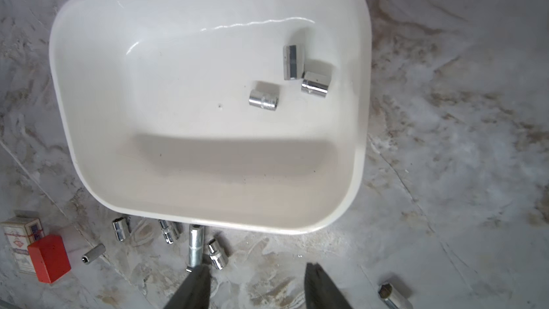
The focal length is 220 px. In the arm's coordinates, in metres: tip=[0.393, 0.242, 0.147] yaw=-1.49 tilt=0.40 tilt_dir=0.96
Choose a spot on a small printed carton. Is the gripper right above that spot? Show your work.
Small printed carton: pixel (22, 233)
Going straight down, the gripper lands at: (299, 180)
Offset right in the image ≈ -0.417 m
Offset up in the image ≈ -0.124 m
Image right, in the arm's axes = (cos(yaw), sin(yaw)) = (cos(-1.49), sin(-1.49)) = (0.081, -0.997)
Image up, in the arm's axes = (-sin(yaw), cos(yaw)) = (0.997, 0.081)
Move = offset right × image right + offset up × image up = -0.417 × (0.081, -0.997) + (-0.124) × (0.997, 0.081) = (-0.157, 0.406) m
Goal = tip + move = (0.393, 0.242) + (-0.157, 0.406) = (0.236, 0.648) m
Distance to move = √((-0.157)² + 0.406²) = 0.435 m
Lined up (within 0.02 m)? 0.435 ≥ 0.02, so no
